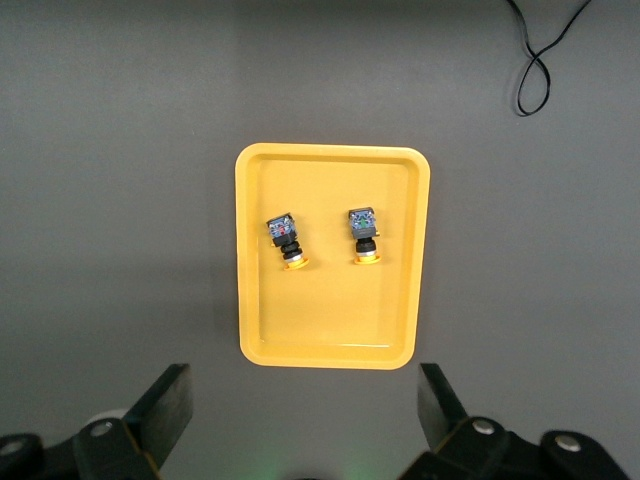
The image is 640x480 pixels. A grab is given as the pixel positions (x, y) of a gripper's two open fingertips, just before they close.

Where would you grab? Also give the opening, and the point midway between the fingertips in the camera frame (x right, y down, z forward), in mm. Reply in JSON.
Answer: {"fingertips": [[269, 246], [306, 223]], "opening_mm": 66, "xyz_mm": [-51, -9, 568]}

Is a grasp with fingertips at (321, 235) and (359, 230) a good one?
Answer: No

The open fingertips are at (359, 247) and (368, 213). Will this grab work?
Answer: No

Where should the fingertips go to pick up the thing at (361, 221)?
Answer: [[345, 236], [384, 230]]

